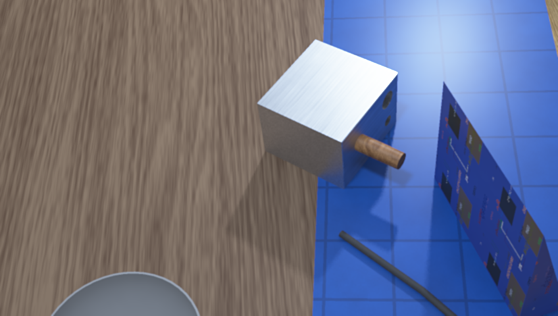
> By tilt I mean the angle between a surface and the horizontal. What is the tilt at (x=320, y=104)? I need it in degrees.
0
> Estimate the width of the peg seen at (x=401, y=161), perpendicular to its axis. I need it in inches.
0.5
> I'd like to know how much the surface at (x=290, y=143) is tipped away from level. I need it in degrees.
90
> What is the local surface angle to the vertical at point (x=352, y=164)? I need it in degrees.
0
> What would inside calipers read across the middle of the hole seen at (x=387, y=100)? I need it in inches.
0.6
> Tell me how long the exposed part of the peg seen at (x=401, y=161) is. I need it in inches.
1.5
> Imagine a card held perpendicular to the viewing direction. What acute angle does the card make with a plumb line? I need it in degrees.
51
